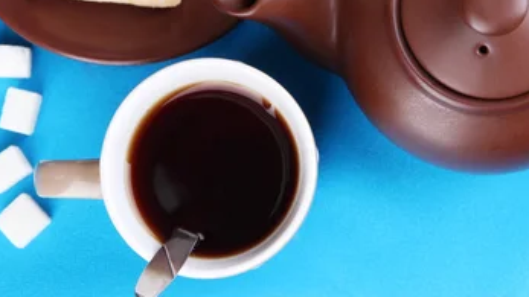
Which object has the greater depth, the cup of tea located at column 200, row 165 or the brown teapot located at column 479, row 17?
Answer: the cup of tea
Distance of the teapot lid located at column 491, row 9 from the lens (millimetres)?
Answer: 479mm
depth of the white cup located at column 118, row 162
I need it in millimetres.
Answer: 572mm
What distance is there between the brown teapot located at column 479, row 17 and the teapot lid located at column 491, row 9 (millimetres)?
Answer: 5mm
